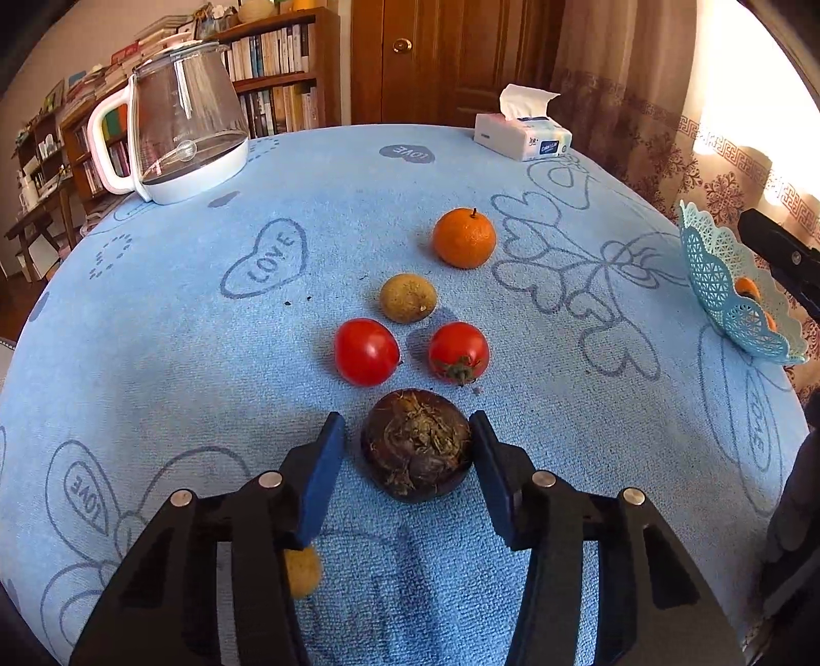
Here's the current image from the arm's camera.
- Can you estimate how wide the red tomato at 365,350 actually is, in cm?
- 2.7 cm
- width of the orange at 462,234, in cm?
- 3.8 cm
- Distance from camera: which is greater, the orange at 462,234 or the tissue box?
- The tissue box
